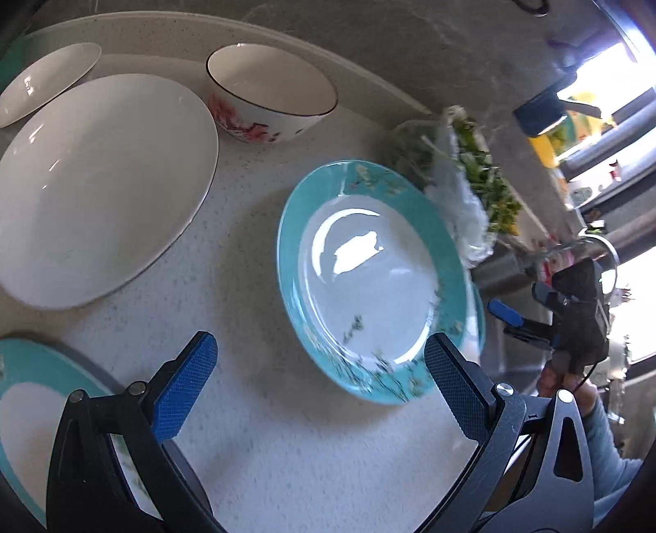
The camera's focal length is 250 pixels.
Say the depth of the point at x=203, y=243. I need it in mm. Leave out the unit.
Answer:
172
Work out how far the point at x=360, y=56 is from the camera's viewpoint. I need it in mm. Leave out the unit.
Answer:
239
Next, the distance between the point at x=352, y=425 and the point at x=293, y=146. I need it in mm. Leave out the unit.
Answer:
279
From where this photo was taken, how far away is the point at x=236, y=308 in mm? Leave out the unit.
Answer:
175
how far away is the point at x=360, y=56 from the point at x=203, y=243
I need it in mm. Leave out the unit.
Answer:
295
